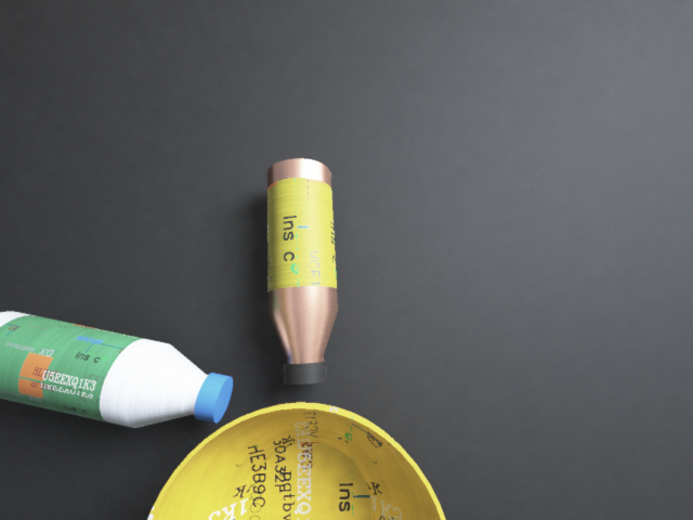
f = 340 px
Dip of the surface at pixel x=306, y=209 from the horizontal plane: 17°
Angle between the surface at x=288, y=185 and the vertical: 78°
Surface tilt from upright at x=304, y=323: 67°
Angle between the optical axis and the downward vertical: 13°
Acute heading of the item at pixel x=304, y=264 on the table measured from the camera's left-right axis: 87°
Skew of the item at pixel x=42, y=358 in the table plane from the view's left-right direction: 11°
